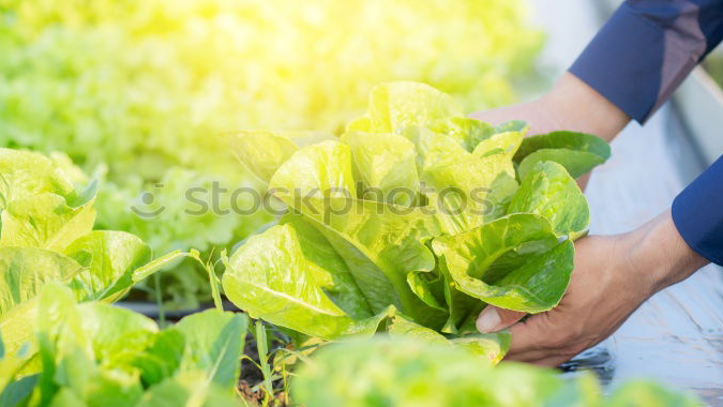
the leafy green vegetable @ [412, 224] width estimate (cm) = 25.4
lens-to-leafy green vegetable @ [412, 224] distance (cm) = 98.2
